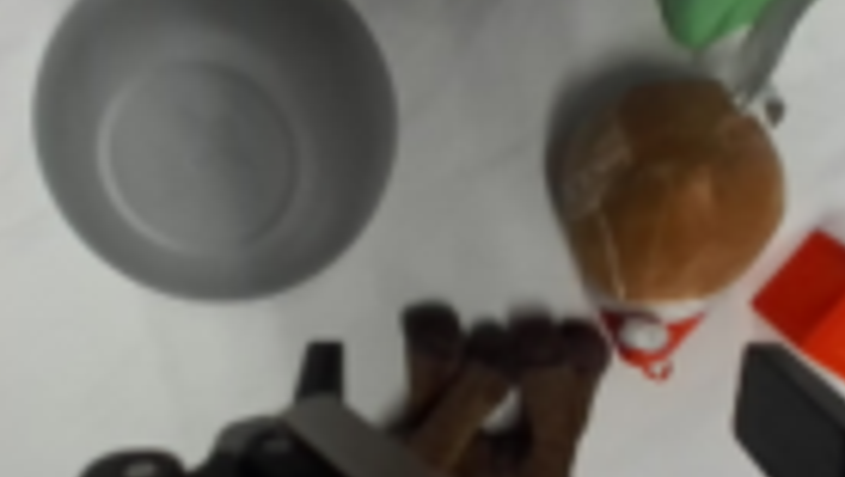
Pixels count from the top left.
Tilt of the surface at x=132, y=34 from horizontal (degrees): 28
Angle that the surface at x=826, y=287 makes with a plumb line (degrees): 6
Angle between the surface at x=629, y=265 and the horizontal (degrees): 39
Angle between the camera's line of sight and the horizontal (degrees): 71
